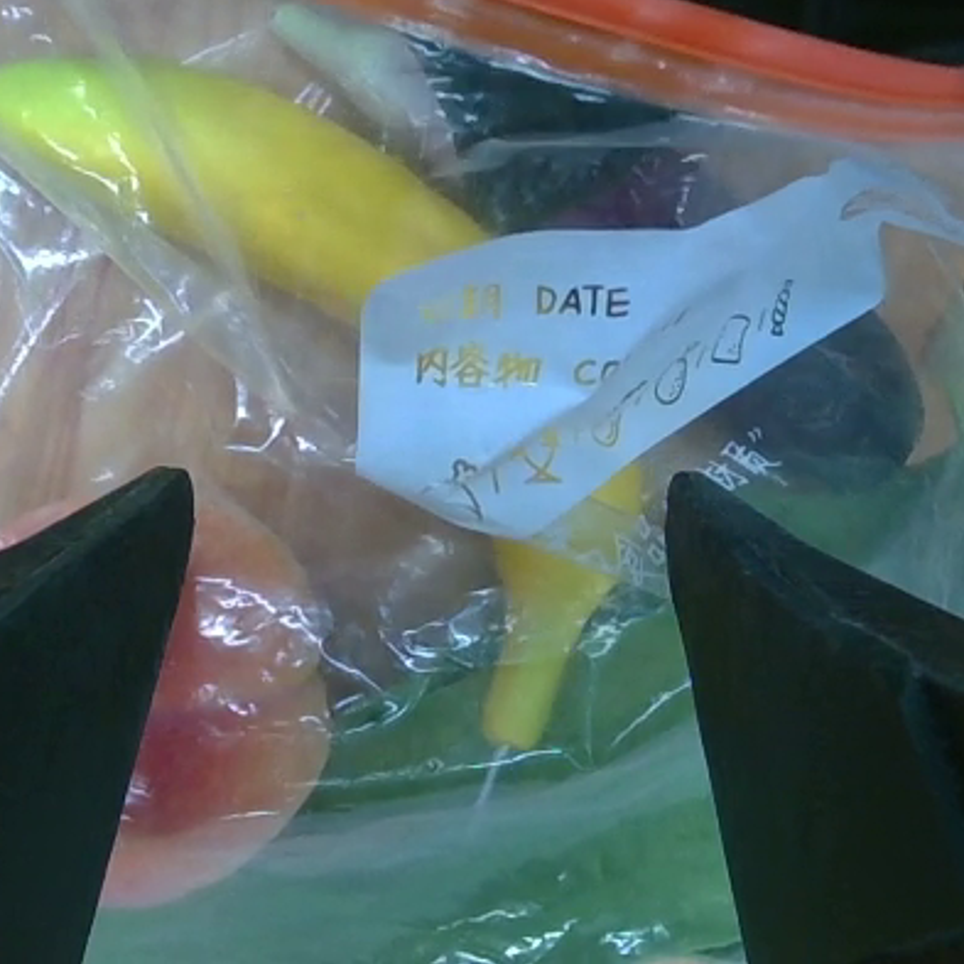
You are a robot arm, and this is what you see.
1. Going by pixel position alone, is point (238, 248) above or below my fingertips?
above
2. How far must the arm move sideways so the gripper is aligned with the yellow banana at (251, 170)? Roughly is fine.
left by 0.03 meters
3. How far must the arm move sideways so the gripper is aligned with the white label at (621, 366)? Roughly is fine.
right by 0.03 meters
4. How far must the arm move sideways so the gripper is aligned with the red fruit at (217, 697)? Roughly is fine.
left by 0.03 meters
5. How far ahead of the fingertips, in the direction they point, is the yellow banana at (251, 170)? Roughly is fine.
0.06 meters
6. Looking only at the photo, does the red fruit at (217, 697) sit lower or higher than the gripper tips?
lower
